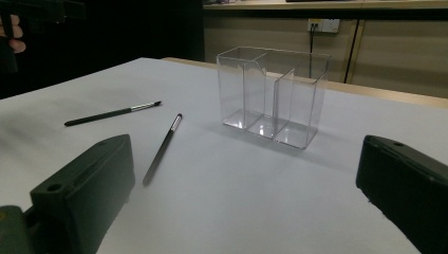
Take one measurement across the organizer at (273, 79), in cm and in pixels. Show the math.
True span ≈ 11.4 cm
Edge pixels: (265, 136), (274, 50)
Apparent span = √((274 − 265)² + (136 − 50)²) = 86 px
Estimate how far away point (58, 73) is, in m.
0.798
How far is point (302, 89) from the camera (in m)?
0.243
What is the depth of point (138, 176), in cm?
25.6
